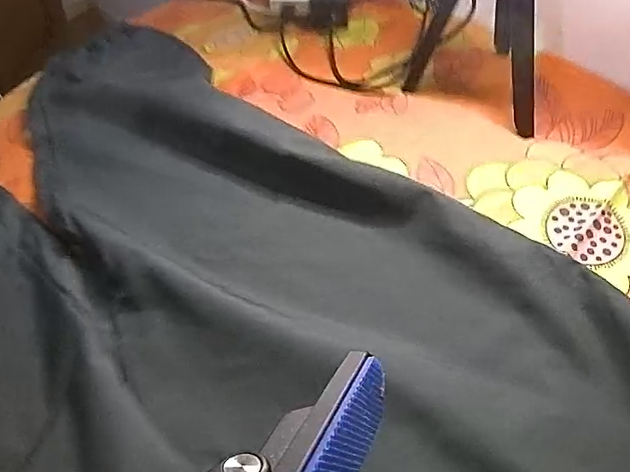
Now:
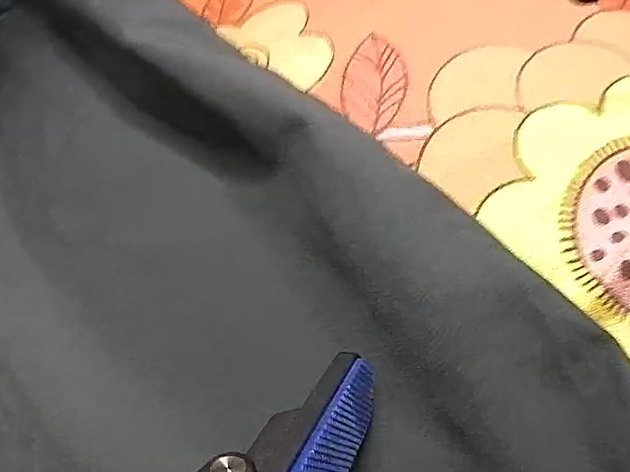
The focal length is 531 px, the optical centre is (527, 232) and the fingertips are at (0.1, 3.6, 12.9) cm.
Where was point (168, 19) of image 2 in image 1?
[298, 138]
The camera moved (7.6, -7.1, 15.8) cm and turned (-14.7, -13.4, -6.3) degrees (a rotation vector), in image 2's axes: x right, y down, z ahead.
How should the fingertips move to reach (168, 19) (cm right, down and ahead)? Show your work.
Same point in image 1: (298, 138)
Lens distortion: too large to triangulate
Depth by eye ≈ 15.4 cm
Right of the camera ≈ -13.5 cm
Down from the camera ≈ -8.0 cm
From the fingertips = (right, down, depth) - fingertips = (-13.5, -8.0, 15.4) - (0.1, 3.6, 12.9) = (-13.6, -11.6, 2.5) cm
If I closed now, would that point be between the fingertips? no
